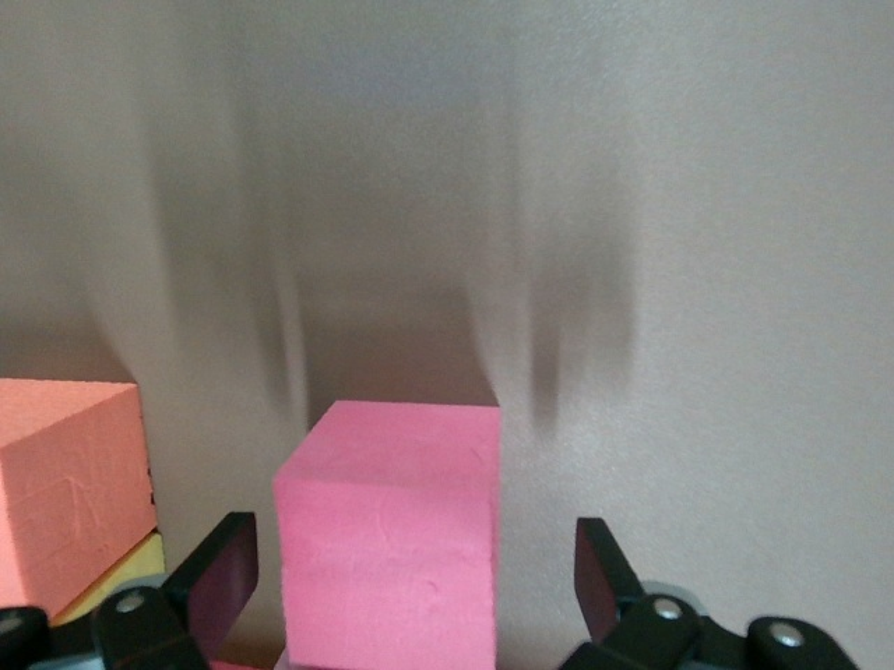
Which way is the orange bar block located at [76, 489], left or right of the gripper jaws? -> Left.
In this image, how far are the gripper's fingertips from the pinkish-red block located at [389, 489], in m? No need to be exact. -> About 0.04 m.
